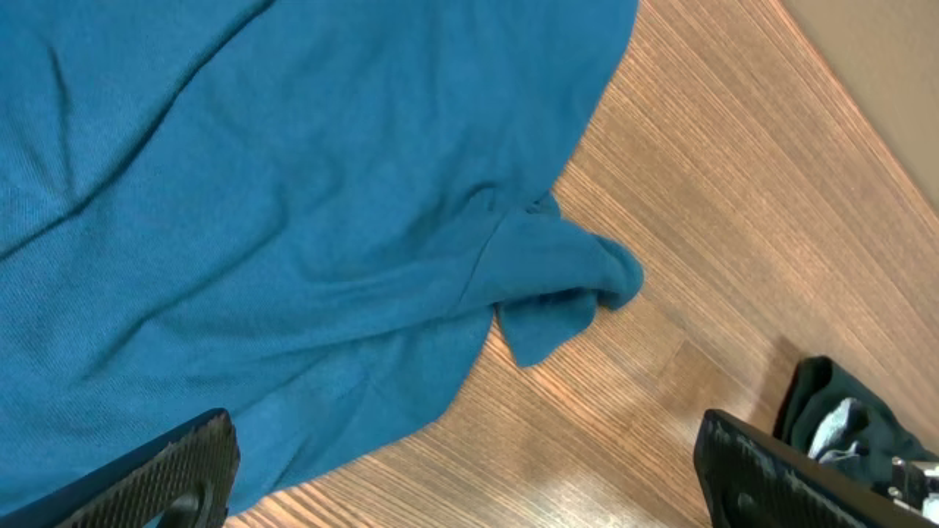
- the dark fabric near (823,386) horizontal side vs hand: Right
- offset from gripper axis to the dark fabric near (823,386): 28.8 centimetres right, 18.5 centimetres down
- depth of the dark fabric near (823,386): 38.3 centimetres
